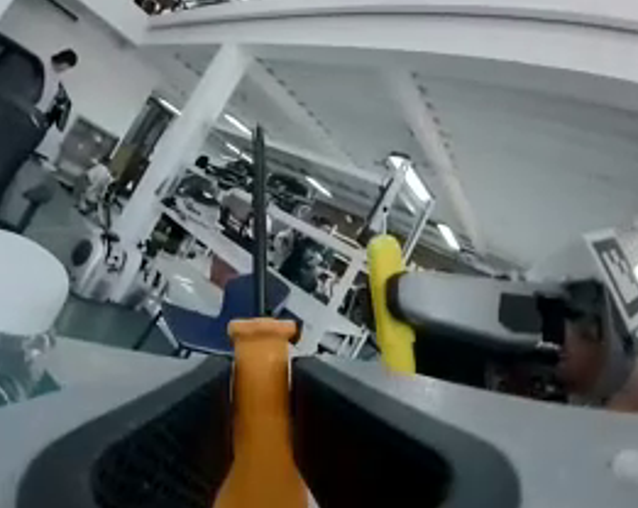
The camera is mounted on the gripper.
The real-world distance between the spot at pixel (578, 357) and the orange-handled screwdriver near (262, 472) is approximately 0.18 metres.
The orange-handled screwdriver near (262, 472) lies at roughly 0.11 metres from the camera.
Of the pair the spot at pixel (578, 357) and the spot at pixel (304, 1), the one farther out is the spot at pixel (304, 1).
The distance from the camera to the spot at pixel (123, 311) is 2.46 metres.
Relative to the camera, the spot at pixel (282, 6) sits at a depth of 2.59 metres.
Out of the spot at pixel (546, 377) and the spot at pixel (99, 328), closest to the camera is the spot at pixel (546, 377).
